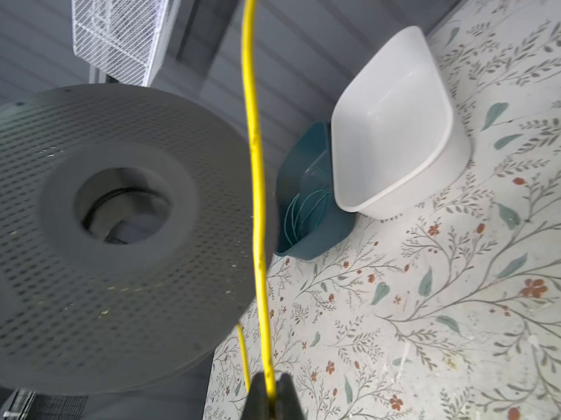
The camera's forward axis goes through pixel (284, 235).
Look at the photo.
Assuming camera axes x forward, y right, z down, what's the position vector of the gray spool with respect to the gripper fingertips, in inches?
=> (1.4, -4.2, -0.6)
